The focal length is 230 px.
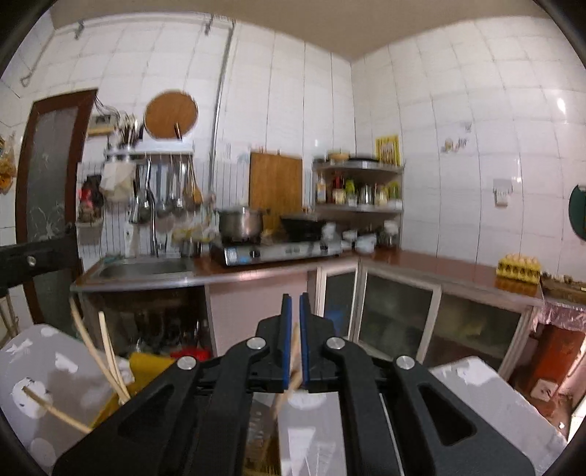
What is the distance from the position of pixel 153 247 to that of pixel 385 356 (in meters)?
1.599

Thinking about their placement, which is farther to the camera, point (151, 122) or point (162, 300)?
point (151, 122)

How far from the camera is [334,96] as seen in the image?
186.3cm

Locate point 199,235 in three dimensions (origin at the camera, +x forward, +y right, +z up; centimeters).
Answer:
(134.9, -59.9, 2.9)

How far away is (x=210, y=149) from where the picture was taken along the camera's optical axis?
4.443 ft

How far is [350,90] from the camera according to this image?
196.3 cm

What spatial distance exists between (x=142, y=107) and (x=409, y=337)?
219.0 centimetres

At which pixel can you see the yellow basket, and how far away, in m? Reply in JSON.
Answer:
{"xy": [147, 366], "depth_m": 0.137}

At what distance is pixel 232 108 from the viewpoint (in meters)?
1.383

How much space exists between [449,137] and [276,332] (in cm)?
181.8

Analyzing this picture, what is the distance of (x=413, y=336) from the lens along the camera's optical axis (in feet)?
3.495

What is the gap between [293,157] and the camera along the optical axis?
5.523 ft

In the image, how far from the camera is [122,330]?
1076 mm

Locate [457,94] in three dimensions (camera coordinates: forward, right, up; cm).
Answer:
(108.5, 123.1, 110.1)

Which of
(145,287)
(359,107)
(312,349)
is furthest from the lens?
(359,107)

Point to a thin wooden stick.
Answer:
(295, 368)

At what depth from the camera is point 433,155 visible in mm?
1394

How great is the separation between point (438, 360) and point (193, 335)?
141.7cm

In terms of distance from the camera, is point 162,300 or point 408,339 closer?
point 162,300
